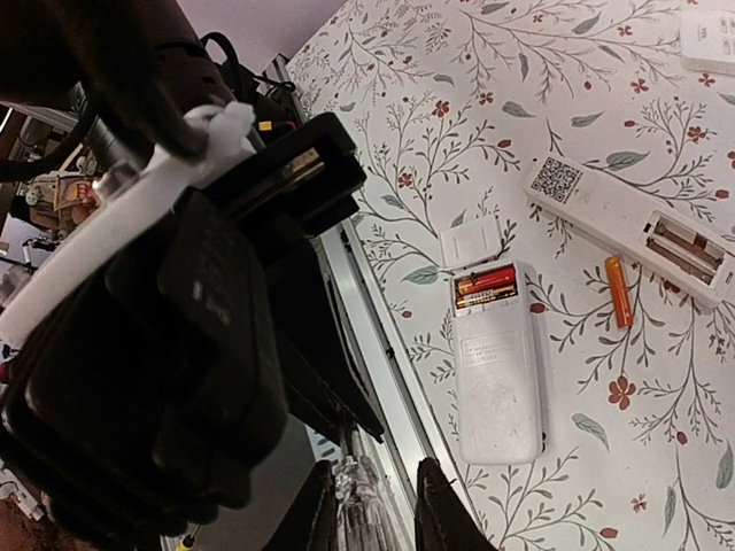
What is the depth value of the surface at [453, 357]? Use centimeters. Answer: 27.1
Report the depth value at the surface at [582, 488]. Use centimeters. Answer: 18.7
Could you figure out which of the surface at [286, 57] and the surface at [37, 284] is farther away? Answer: surface at [286, 57]
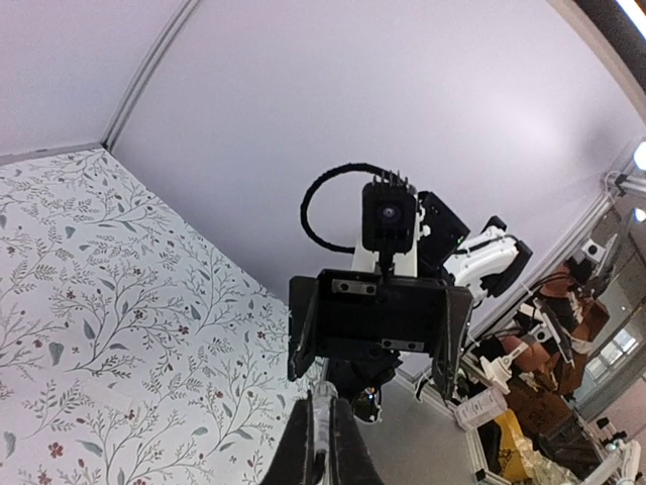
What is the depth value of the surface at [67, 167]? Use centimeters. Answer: 55.1
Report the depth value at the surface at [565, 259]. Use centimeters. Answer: 68.7
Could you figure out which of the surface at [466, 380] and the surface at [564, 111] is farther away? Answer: surface at [466, 380]
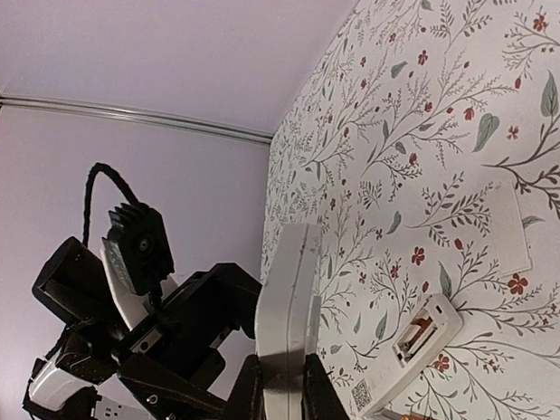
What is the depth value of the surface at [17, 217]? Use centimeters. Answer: 64.5
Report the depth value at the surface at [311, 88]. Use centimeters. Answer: 60.3
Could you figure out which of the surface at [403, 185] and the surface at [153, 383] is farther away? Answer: surface at [403, 185]
